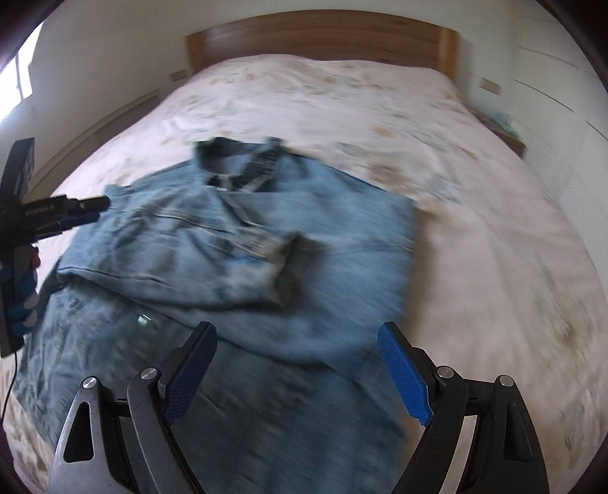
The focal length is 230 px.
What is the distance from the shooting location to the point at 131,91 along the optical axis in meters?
1.069

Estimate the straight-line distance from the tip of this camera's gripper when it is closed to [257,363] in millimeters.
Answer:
61

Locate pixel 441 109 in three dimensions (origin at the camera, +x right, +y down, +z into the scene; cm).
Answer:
(50.8, -53.3, 60.4)

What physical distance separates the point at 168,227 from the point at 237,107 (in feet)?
1.841

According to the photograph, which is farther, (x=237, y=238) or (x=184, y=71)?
(x=184, y=71)

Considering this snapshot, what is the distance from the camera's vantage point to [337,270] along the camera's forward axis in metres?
0.206

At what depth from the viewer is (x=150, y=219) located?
0.275 meters

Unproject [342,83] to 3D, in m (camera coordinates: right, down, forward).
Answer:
(0.178, -0.718, 0.763)

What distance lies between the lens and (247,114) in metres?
0.550

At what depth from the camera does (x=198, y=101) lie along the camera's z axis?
755 mm

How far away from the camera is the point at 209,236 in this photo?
24.8 cm

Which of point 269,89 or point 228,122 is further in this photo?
point 269,89

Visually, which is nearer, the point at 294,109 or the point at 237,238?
the point at 237,238

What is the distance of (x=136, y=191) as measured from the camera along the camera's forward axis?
0.340 m

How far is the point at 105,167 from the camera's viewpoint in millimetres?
481

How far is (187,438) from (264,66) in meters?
1.227

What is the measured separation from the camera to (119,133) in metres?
1.133

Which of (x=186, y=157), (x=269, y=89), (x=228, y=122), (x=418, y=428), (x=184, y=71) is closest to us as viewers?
(x=418, y=428)

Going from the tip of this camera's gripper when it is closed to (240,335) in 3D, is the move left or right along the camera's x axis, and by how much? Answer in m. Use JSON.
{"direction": "left", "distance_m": 0.048}

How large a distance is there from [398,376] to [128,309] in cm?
24.5

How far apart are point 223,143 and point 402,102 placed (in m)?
0.631

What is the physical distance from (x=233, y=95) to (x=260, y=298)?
867mm

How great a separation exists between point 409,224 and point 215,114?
2.200 ft

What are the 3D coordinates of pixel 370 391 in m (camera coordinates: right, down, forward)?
(0.048, 0.090, 0.136)

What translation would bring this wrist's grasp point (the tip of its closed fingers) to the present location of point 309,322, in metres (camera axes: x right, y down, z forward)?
(0.007, 0.013, 0.049)

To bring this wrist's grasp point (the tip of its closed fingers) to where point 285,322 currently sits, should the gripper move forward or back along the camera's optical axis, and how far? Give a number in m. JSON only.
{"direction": "forward", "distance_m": 0.051}

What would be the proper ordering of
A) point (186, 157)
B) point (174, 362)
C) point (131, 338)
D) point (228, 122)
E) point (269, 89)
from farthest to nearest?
point (269, 89) > point (228, 122) > point (186, 157) > point (131, 338) > point (174, 362)
